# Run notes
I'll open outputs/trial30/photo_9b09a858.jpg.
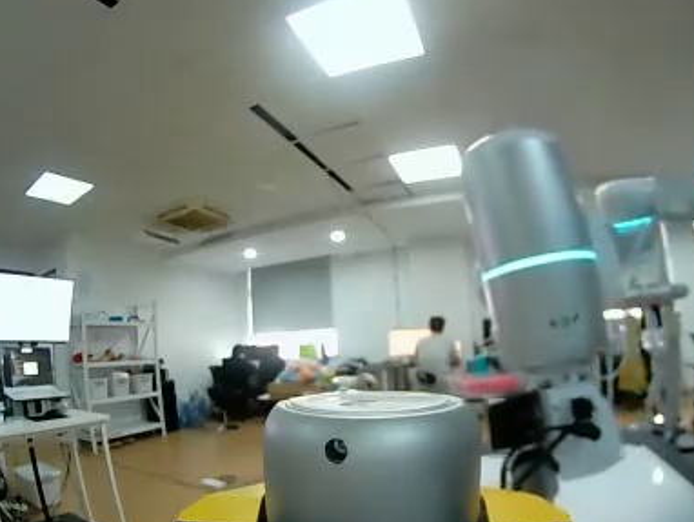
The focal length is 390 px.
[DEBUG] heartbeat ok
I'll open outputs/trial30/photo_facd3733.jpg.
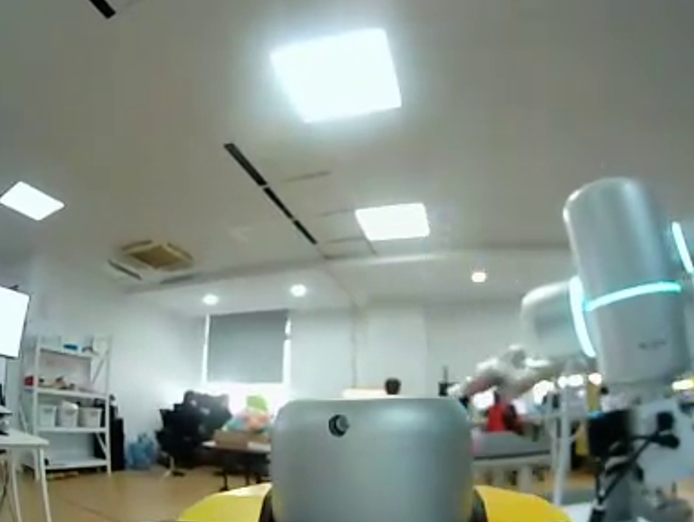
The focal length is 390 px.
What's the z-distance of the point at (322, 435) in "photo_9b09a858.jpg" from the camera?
0.07 m
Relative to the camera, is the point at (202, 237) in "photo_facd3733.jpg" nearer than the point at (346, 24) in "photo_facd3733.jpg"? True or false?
false
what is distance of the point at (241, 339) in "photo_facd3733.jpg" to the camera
5.39 m
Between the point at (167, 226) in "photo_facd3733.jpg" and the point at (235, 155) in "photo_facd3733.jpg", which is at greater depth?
the point at (167, 226) in "photo_facd3733.jpg"
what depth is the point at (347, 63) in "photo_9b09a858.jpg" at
2.03 m
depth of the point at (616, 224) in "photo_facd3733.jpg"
0.28 m
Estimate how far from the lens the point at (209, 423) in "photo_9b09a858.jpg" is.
4.98 m
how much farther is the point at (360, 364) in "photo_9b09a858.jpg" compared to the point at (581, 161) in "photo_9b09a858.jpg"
1.77 m
